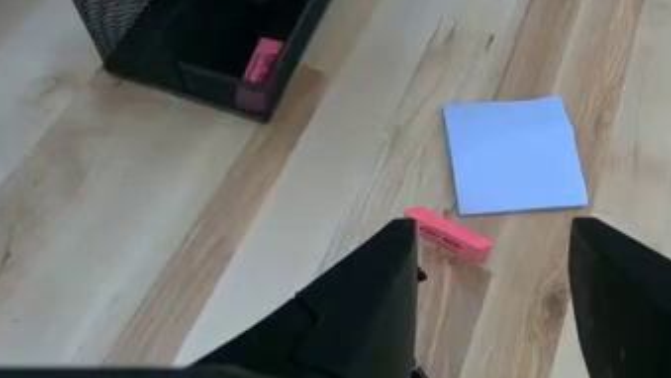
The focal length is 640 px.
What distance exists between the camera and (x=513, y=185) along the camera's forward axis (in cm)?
36.5

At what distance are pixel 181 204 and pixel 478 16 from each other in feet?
0.748

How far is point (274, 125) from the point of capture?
38.8cm

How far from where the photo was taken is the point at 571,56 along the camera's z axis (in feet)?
1.351

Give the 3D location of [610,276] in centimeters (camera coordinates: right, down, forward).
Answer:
(3.6, 1.2, 8.0)

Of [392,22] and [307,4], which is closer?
[307,4]

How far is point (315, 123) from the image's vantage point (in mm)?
388

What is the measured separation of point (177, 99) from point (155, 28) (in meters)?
0.045

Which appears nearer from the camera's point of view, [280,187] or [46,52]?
[280,187]

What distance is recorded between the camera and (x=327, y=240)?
0.354 m

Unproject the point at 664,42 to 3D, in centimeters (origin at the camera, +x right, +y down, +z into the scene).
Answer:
(23.1, -10.3, 41.7)

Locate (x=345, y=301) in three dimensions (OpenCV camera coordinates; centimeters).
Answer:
(0.1, 1.3, 7.6)

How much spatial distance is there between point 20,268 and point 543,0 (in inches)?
14.09

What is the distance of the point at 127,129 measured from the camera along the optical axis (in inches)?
15.24

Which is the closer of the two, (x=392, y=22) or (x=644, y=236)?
(x=644, y=236)

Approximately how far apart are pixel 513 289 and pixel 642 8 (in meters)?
0.243

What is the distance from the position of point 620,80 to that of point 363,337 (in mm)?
394

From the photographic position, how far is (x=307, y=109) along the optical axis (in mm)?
393

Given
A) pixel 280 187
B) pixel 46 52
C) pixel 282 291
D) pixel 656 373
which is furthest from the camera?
pixel 46 52

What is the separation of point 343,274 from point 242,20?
359 mm

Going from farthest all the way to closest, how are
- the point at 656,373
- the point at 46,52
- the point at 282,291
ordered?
1. the point at 46,52
2. the point at 282,291
3. the point at 656,373

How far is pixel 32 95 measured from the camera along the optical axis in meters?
0.397

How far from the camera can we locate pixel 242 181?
37.1 cm
